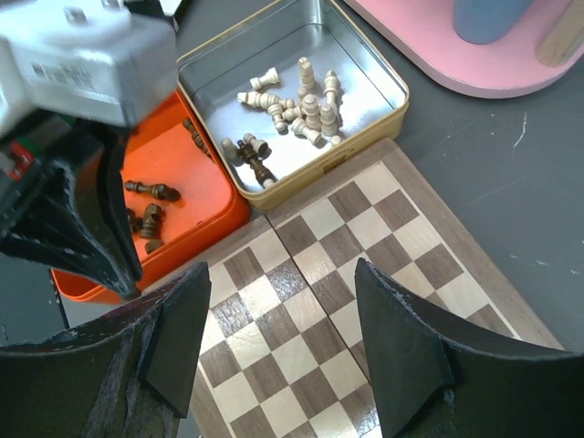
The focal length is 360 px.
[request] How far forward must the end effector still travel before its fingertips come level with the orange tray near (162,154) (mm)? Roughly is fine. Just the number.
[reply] 241
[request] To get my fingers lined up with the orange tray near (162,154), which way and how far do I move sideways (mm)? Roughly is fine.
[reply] left: 143
